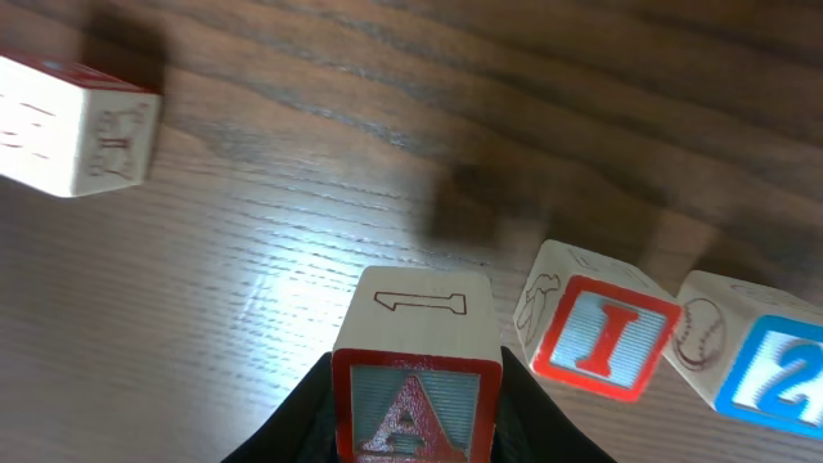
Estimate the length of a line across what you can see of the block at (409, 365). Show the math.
True size ≈ 2.9 cm
Opposite edges: (332, 365), (500, 365)
Size in pixels = 500 - 332 = 168 px
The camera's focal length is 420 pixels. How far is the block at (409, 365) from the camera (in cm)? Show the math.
Depth = focal length × true size / size in pixels = 420 × 2.9 / 168 = 7.2 cm
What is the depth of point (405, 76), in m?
0.122
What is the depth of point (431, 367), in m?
0.071
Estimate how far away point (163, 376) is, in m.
0.157
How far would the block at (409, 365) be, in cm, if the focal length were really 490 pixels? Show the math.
Depth = focal length × true size / size in pixels = 490 × 2.9 / 168 = 8.5 cm
